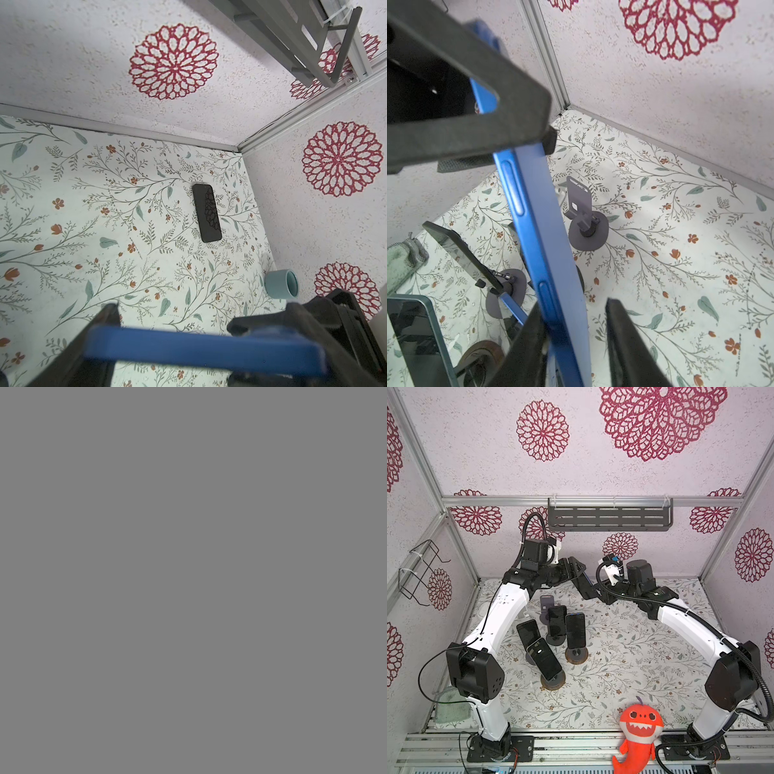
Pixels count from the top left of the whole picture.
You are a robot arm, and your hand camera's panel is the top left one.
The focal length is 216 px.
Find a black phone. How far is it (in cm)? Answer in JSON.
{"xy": [207, 213], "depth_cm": 56.3}
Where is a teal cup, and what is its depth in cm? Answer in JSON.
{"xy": [282, 284], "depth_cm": 61.0}
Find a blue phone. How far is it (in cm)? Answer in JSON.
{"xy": [198, 349], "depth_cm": 5.4}
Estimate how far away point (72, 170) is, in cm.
38.0
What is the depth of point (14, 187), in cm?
31.8
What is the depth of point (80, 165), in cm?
39.1
